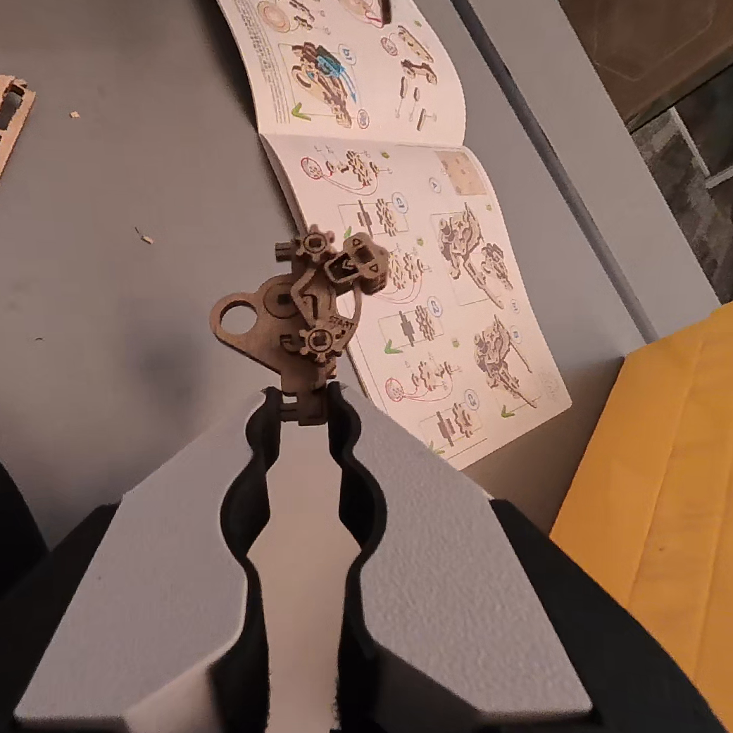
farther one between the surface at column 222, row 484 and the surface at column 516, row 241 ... The surface at column 516, row 241.
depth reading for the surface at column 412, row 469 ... 102 mm.
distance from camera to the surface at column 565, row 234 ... 385 mm.
